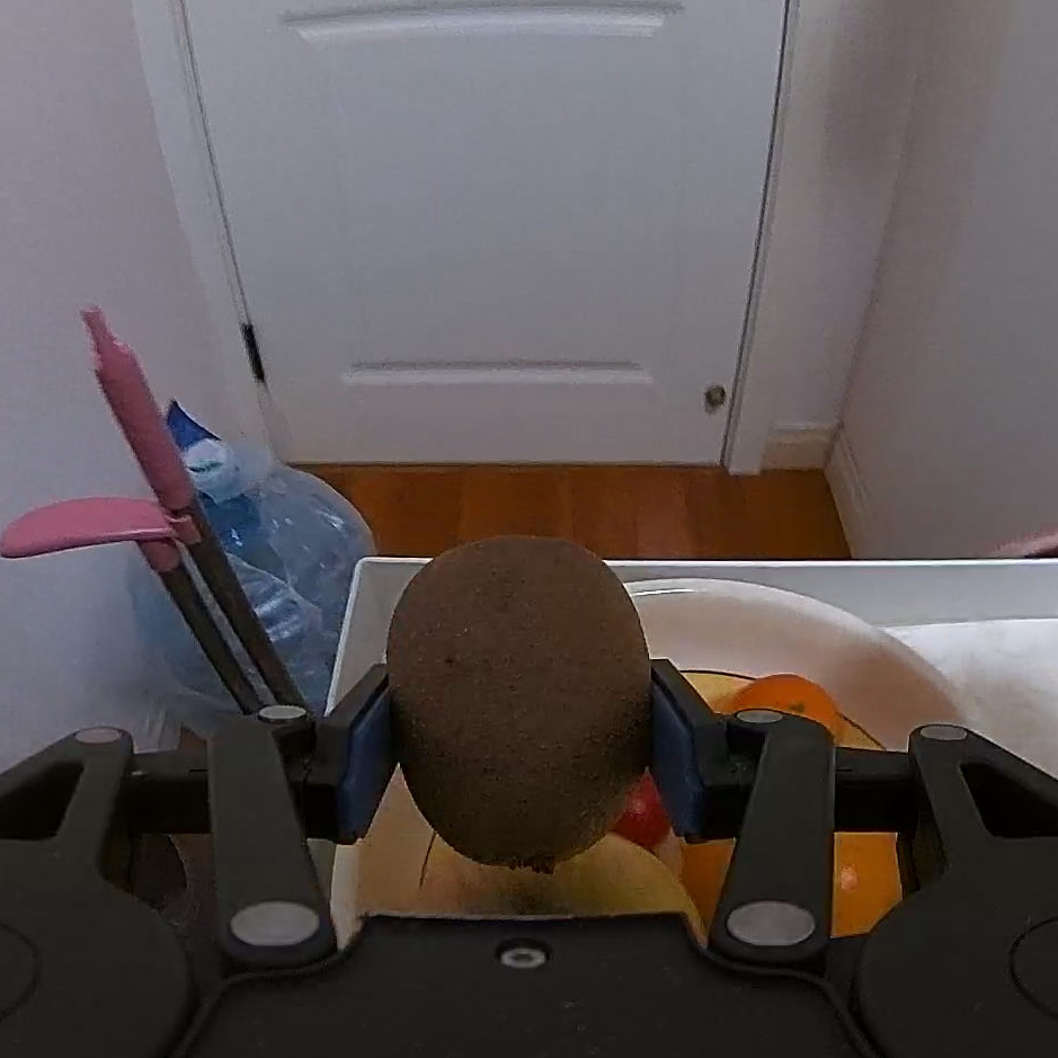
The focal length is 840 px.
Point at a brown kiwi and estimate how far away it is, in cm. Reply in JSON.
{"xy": [513, 648], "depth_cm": 13.1}
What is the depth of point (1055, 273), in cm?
68.4
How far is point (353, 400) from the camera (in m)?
1.344
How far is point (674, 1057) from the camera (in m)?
0.047
